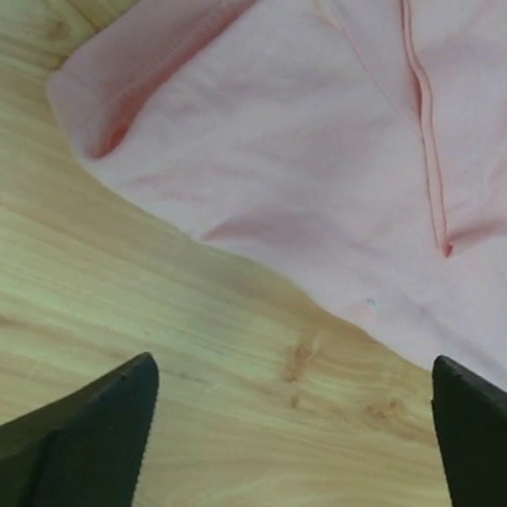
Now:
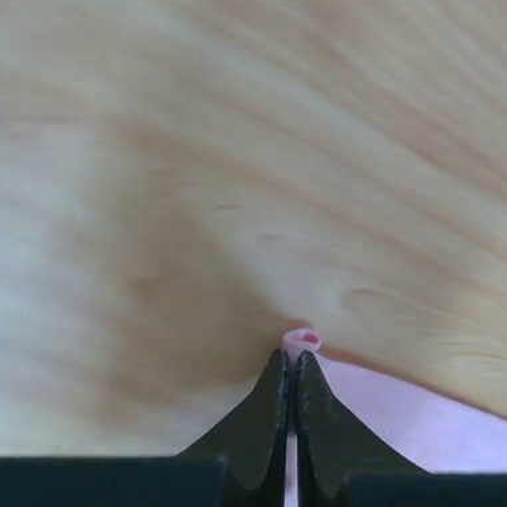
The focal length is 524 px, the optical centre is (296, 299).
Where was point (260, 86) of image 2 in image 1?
out of view
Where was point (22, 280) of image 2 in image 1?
out of view
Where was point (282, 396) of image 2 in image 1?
on the gripper
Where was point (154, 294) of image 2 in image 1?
out of view
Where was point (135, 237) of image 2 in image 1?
out of view
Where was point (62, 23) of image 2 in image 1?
out of view
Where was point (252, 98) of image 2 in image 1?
out of view
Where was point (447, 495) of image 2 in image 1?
on the gripper
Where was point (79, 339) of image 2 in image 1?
out of view
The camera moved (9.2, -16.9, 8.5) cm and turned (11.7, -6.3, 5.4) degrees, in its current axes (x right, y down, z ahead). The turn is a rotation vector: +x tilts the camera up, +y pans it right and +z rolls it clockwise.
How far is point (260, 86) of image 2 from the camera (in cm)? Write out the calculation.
Match in image 1: out of view, so can't triangulate
Estimated depth ≈ 13.0 cm
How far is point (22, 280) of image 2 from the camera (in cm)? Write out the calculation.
Match in image 1: out of view, so can't triangulate
Estimated depth ≈ 12.5 cm
